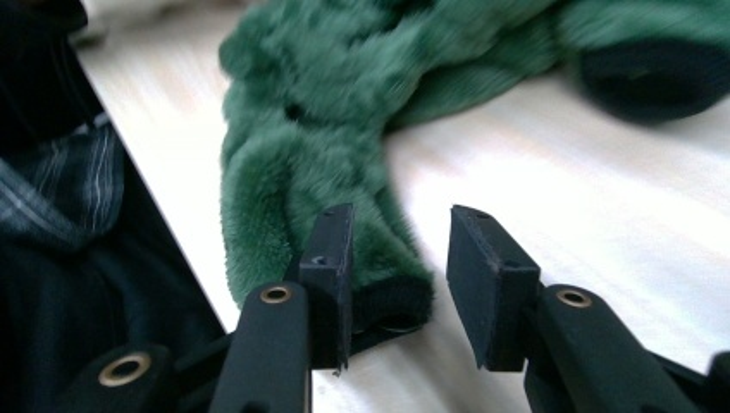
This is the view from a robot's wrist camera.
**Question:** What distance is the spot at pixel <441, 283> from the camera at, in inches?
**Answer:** 4.4 in, roughly.

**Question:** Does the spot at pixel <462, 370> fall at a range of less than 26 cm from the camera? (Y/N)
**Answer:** Y

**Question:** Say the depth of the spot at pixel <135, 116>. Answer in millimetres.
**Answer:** The spot at pixel <135, 116> sits about 224 mm away.

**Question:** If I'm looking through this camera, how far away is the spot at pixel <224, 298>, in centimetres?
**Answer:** Its depth is about 13.6 cm.

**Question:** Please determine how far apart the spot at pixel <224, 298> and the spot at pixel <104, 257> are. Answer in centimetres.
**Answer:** They're about 18.5 cm apart.

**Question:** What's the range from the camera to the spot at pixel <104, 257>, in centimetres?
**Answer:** Its depth is about 26.4 cm.

